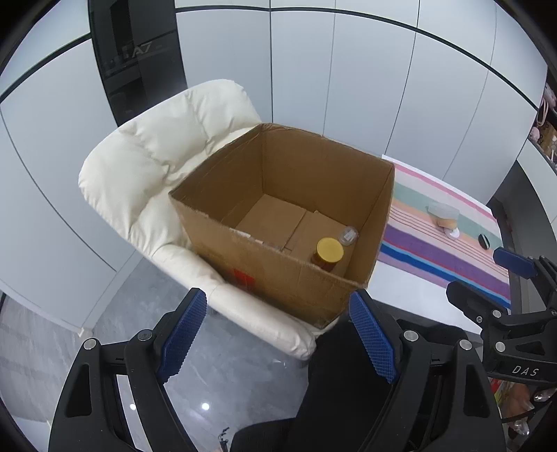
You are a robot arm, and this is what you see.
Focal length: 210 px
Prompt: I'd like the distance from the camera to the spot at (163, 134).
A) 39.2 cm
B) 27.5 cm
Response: A

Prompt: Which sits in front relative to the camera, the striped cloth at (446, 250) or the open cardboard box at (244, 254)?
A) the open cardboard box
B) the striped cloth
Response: A

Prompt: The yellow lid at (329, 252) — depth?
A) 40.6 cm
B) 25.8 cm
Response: A

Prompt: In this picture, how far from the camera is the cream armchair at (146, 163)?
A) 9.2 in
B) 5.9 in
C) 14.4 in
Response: C

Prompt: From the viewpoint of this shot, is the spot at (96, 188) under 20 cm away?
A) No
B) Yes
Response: A

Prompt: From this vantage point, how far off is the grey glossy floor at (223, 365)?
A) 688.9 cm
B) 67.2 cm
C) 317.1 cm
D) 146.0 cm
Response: B

